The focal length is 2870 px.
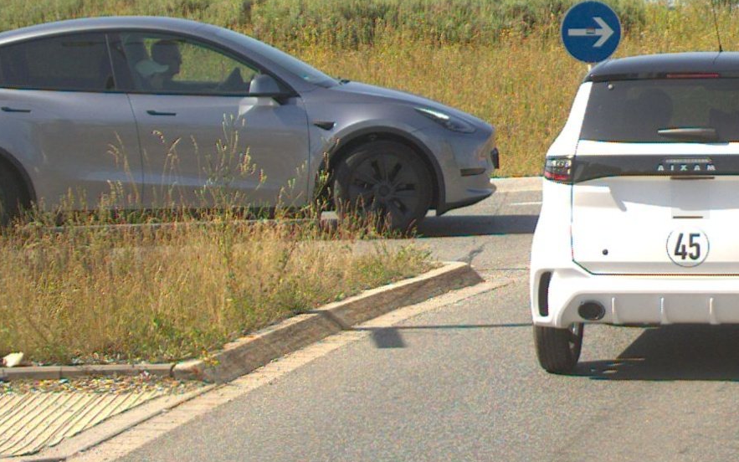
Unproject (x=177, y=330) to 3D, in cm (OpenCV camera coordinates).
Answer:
(-89, 46, 1342)

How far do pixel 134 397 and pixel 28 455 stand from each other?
1.66 m

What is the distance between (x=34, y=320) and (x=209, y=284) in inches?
45.0

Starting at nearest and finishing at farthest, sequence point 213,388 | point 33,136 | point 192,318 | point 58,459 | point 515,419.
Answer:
point 58,459 < point 515,419 < point 213,388 < point 192,318 < point 33,136

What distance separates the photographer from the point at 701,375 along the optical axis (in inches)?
516

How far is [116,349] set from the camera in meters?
13.2

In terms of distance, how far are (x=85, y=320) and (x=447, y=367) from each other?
172 centimetres

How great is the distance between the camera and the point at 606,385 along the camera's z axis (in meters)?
12.9

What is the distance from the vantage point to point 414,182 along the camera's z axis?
2042 centimetres

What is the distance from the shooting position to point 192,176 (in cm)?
2036

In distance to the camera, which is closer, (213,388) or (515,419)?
(515,419)

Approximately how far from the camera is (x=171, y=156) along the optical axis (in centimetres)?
2034

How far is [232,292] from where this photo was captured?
14.3 meters

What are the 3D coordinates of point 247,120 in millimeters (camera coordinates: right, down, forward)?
(-864, -780, 20330)

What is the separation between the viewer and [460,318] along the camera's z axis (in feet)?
50.5

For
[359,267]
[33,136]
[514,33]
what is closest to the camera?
[359,267]

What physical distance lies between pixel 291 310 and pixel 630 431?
133 inches

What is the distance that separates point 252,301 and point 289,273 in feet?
3.90

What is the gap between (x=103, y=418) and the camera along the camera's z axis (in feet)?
39.7

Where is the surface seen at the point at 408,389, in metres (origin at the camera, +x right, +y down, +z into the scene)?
(0.18, 0.70, 12.85)

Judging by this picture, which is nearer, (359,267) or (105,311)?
(105,311)

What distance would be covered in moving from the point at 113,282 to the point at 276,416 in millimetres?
1869

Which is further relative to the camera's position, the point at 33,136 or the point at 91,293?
the point at 33,136
